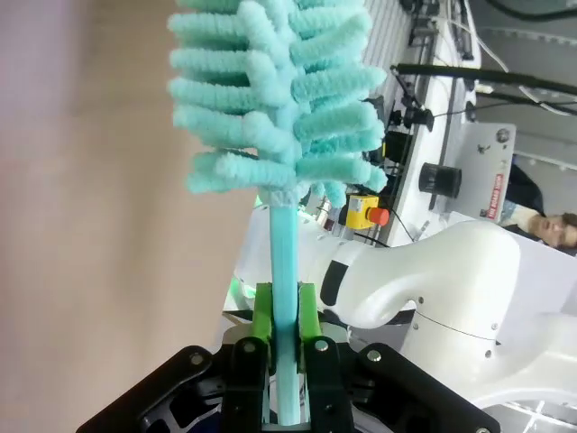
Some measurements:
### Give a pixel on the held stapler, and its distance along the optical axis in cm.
Not in view

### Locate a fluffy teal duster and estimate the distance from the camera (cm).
column 280, row 90, 9.0 centimeters

